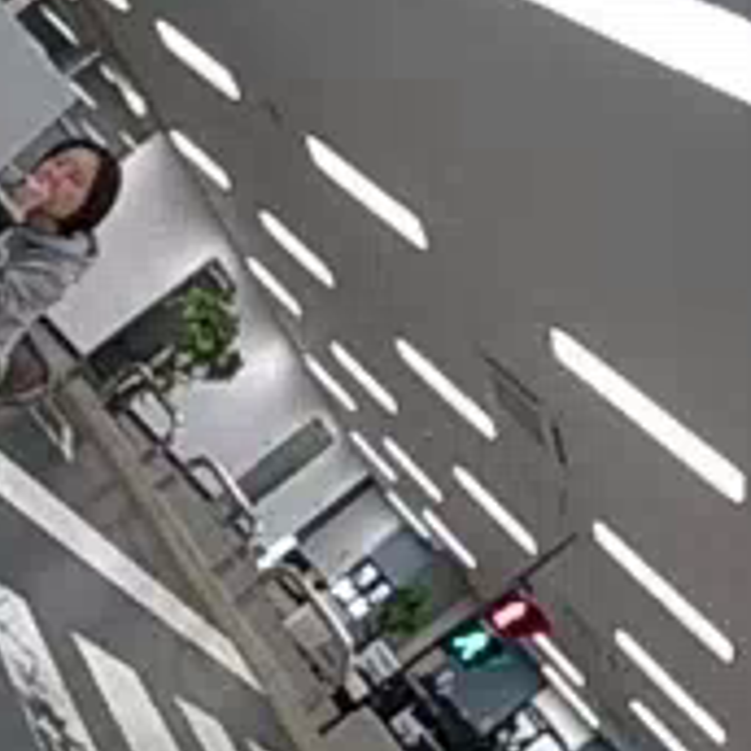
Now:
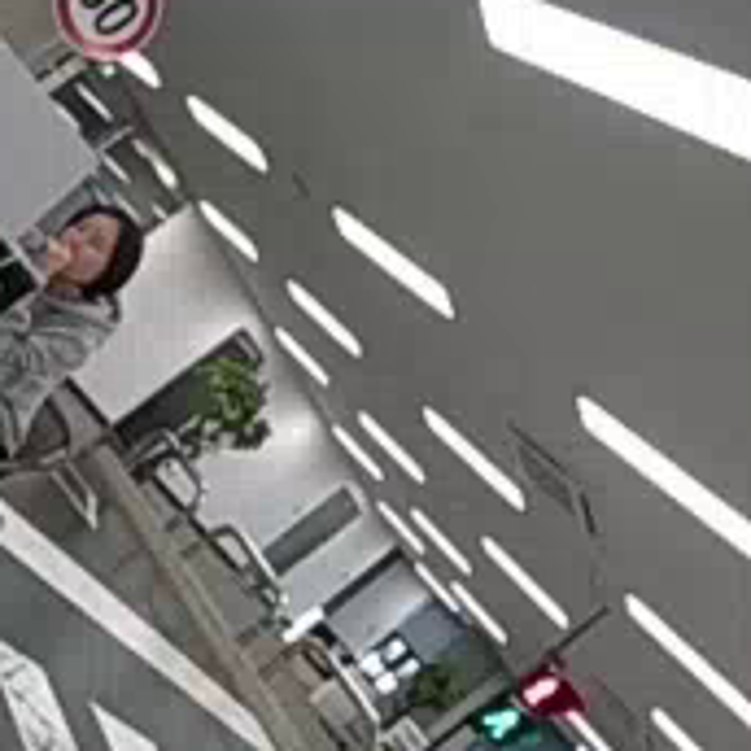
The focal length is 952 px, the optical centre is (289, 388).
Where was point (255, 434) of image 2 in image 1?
[228, 365]
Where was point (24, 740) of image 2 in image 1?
[8, 669]
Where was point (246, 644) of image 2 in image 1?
[222, 573]
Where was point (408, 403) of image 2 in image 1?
[380, 334]
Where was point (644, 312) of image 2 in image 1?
[617, 244]
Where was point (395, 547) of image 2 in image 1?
[367, 476]
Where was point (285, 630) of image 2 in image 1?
[260, 558]
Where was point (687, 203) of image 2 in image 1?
[663, 135]
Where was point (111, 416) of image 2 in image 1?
[83, 348]
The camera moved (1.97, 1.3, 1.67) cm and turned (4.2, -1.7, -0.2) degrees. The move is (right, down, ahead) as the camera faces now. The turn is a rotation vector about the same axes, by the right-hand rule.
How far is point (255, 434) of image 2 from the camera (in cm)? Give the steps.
In image 1: (228, 365)
Lens distortion: small
With the camera's turn undone = (228, 365) rotated by (-4.2, 1.7, 0.2) degrees = (256, 435)
Shift in x = 256 - 255 = 1 px, too small to triangulate
Depth by eye: about 822.8 cm
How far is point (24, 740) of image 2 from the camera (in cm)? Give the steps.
In image 1: (8, 669)
Lens distortion: small
With the camera's turn undone = (8, 669) rotated by (-4.2, 1.7, 0.2) degrees = (31, 743)
Shift in x = 31 - 24 = 7 px, too small to triangulate
Depth by eye: about 291.1 cm
